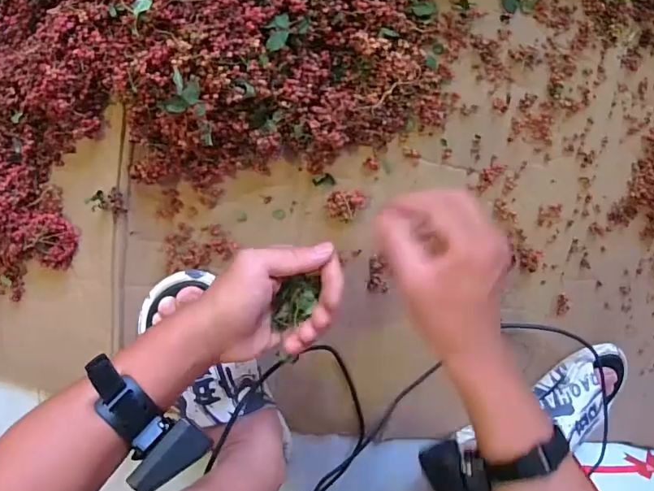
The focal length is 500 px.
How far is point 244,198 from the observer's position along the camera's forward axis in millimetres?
484

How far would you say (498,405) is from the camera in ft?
1.052

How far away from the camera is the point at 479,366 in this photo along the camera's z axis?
33.1 cm

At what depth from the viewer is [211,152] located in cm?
44.5

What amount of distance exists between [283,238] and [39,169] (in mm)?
262

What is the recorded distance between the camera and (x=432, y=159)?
1.564 ft

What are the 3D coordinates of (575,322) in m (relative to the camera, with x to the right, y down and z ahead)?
(0.306, 0.094, 0.560)

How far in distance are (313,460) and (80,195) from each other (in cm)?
41.6

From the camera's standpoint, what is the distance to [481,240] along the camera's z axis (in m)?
0.332

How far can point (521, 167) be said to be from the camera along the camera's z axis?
49.1 centimetres

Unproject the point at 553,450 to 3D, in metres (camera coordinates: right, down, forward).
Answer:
(0.160, 0.146, 0.309)

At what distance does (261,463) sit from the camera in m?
0.440

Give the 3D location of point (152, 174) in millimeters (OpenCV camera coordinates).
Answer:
(-161, -65, 439)

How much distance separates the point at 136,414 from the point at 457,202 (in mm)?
279

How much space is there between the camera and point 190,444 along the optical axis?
1.092ft

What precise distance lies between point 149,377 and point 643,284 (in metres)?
0.583

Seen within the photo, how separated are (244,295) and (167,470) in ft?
0.466

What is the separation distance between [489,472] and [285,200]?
1.009 feet
